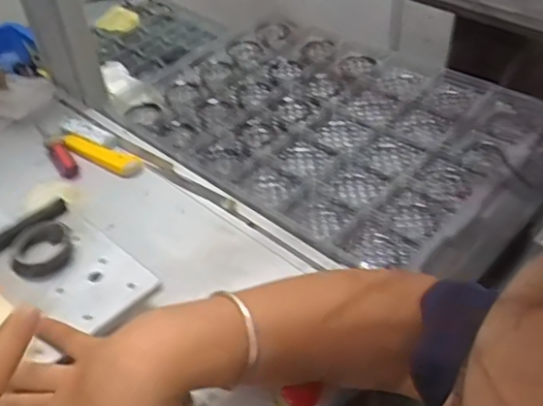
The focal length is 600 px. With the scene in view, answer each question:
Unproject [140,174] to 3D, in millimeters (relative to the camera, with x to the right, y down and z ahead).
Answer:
(-137, -29, 632)

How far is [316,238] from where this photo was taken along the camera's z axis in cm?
56.4

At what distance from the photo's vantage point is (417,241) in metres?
0.538

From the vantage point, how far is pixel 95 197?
61.0 cm

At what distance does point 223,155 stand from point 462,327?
13.69 inches

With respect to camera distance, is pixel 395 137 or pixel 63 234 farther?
pixel 395 137

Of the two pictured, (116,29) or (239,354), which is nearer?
(239,354)

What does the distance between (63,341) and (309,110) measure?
39.8 cm

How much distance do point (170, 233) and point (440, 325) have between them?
0.907ft

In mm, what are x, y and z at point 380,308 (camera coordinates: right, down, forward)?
(74, 71, 406)

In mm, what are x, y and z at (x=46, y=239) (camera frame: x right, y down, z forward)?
(-190, 31, 512)

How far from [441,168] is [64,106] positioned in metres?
0.463

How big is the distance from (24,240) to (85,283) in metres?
0.069

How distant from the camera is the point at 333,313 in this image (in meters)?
0.396

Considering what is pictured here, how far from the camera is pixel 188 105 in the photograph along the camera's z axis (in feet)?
2.429

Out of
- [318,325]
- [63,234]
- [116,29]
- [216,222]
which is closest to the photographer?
[318,325]

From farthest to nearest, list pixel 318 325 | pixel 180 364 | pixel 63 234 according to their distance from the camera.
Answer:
pixel 63 234 → pixel 318 325 → pixel 180 364

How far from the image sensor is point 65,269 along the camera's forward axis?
490mm

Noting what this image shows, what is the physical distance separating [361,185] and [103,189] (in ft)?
0.862

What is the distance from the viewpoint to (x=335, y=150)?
2.133 feet

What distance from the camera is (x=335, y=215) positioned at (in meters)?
0.579

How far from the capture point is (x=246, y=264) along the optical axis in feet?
1.734

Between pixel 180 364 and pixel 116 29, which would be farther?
pixel 116 29
